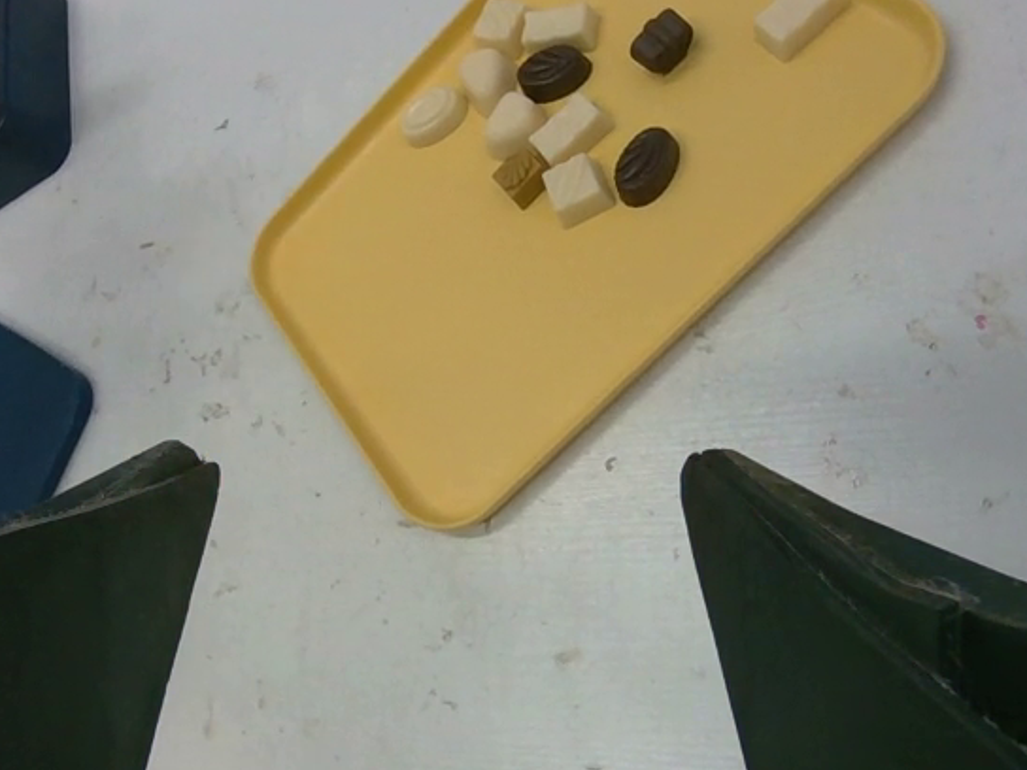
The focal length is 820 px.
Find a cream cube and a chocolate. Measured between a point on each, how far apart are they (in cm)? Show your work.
Cream cube: at (574, 180), depth ~ 37.5 cm
Chocolate: at (552, 74), depth ~ 40.0 cm
Gap in the image plane ~ 5.8 cm
Depth gap = 40.0 - 37.5 = 2.5 cm
Straight-line distance = sqrt(gap in the image plane**2 + depth gap**2) = sqrt(5.8**2 + 2.5**2) = 6.3 cm
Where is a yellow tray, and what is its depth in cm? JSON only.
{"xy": [474, 319], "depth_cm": 39.8}
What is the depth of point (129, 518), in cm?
11.3
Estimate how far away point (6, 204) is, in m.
0.63
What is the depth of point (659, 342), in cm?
34.2
